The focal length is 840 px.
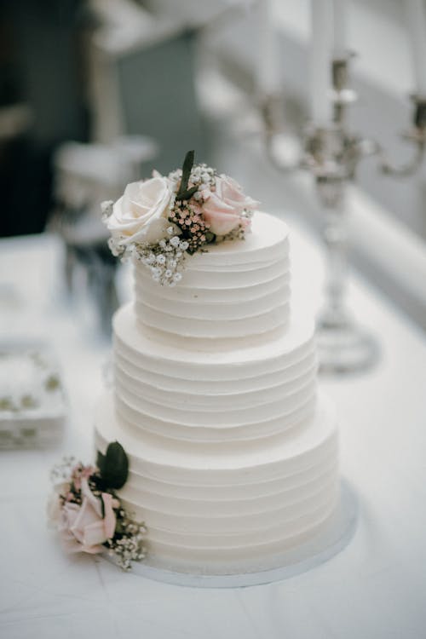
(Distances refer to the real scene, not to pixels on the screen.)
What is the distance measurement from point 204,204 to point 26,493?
3.24 ft

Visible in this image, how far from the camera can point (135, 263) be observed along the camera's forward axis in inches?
80.2

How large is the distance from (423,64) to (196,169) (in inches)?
43.6

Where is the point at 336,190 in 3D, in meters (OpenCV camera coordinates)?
(0.44, -0.45, 2.97)

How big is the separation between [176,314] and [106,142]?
17.2ft

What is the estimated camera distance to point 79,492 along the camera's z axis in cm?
207

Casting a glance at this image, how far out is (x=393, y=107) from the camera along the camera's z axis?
396 cm

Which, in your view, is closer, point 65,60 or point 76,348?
point 76,348

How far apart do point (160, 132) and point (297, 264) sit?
120 inches

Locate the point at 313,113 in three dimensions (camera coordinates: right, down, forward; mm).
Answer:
(332, -682, 2801)

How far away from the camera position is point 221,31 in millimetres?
6238

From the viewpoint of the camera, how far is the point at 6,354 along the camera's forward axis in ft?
9.62

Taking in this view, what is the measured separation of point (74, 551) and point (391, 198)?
116 inches

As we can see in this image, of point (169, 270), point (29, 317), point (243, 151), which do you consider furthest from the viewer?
point (243, 151)

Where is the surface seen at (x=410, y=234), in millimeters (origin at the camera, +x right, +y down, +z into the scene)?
(955, -410, 4090)

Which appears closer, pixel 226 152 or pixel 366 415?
pixel 366 415

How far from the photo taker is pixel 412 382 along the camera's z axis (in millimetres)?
2918

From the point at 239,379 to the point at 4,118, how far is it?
6737 mm

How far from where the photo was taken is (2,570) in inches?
79.7

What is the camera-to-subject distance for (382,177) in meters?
4.53

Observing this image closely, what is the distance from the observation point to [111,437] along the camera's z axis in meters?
2.10

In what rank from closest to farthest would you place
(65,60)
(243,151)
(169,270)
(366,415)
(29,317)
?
1. (169,270)
2. (366,415)
3. (29,317)
4. (243,151)
5. (65,60)

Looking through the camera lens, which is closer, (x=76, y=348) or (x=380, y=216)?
(x=76, y=348)
